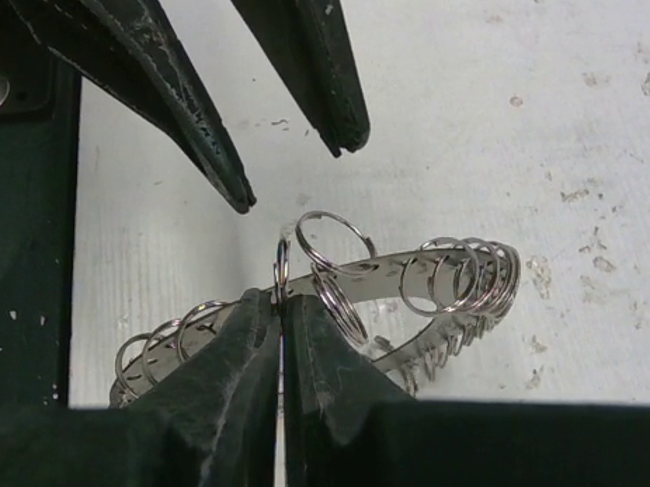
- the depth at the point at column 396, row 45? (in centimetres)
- About 35.1 cm.
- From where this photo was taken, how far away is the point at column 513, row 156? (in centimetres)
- About 32.6 cm.
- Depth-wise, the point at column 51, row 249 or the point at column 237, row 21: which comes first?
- The point at column 51, row 249.
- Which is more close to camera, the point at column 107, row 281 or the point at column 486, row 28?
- The point at column 107, row 281.
